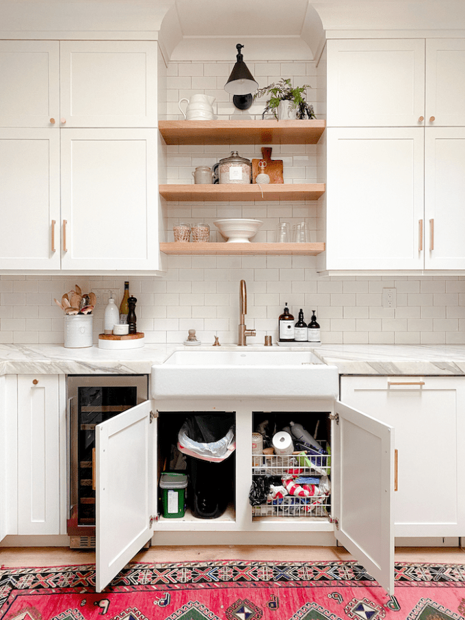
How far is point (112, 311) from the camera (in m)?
2.34
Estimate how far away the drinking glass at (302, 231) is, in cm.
232.4
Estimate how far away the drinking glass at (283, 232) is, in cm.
236.1
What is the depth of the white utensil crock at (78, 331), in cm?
225.6
